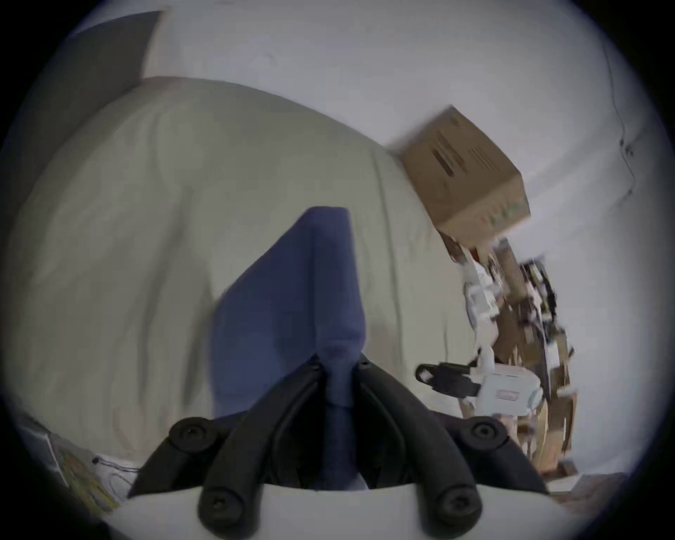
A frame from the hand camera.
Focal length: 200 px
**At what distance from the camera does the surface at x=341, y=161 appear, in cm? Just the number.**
64.6

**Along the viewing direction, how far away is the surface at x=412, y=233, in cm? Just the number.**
67.7

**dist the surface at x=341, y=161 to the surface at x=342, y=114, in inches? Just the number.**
17.0

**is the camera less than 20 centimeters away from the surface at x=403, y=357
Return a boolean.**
False

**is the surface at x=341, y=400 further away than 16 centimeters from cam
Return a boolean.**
False

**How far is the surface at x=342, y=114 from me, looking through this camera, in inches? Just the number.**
31.9

